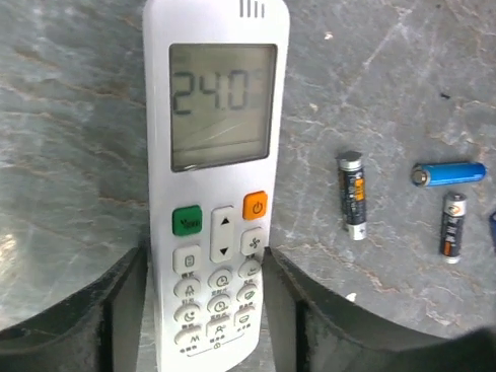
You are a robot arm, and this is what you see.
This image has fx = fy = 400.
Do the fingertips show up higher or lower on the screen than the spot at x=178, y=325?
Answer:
higher
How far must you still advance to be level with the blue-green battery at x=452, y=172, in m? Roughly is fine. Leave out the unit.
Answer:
0.05
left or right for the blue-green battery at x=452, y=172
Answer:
right
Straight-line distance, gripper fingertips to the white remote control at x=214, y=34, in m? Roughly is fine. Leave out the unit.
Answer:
0.08
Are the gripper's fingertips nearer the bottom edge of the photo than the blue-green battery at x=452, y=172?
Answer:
yes
